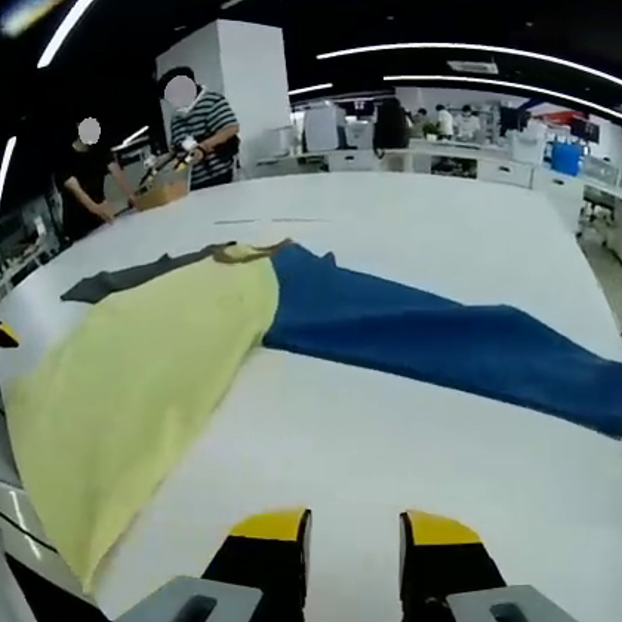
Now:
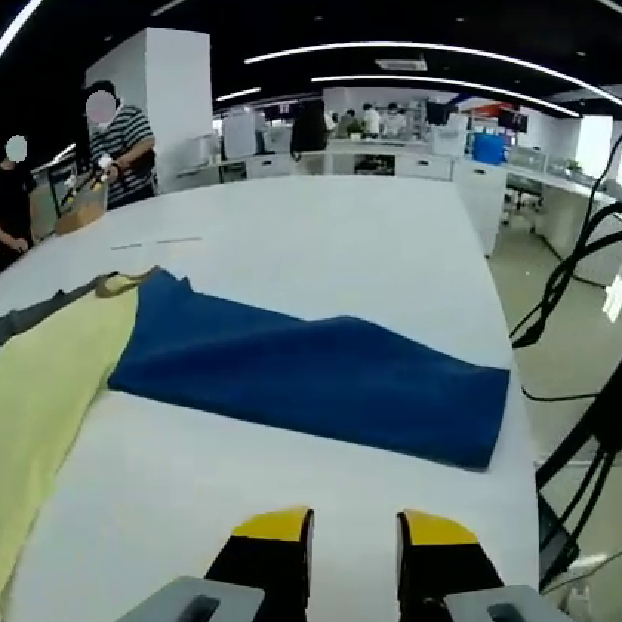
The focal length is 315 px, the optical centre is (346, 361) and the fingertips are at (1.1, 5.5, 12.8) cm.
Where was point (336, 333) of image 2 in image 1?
[490, 318]
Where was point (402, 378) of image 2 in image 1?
[541, 363]
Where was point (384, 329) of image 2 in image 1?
[532, 318]
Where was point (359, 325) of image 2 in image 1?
[512, 313]
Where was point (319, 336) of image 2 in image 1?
[474, 319]
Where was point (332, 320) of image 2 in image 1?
[490, 307]
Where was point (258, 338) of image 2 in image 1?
[417, 315]
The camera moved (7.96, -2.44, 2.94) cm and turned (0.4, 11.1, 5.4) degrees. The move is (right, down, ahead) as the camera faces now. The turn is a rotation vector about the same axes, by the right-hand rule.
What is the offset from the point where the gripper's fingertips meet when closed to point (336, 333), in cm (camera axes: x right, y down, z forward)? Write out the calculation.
In image 1: (490, 318)
Lens distortion: too large to triangulate
Depth by eye: about 23.7 cm
Right of the camera = (x - centre x) * depth / focal length = (336 - 346) * 23.7 / 315 = -0.8 cm
Down from the camera = (y - centre y) * depth / focal length = (333 - 361) * 23.7 / 315 = -2.1 cm
From the fingertips = (right, down, depth) - fingertips = (-0.8, -2.1, 23.7) - (1.1, 5.5, 12.8) = (-1.9, -7.6, 10.9) cm
Would closing now pinch that exact spot? no
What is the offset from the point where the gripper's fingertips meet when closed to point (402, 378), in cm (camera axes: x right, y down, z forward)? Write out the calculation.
In image 1: (541, 363)
Lens distortion: too large to triangulate
Depth by eye: about 21.1 cm
Right of the camera = (x - centre x) * depth / focal length = (402 - 346) * 21.1 / 315 = 3.8 cm
Down from the camera = (y - centre y) * depth / focal length = (378 - 361) * 21.1 / 315 = 1.1 cm
From the fingertips = (right, down, depth) - fingertips = (3.8, 1.1, 21.1) - (1.1, 5.5, 12.8) = (2.7, -4.4, 8.3) cm
Would closing now pinch that exact spot? no
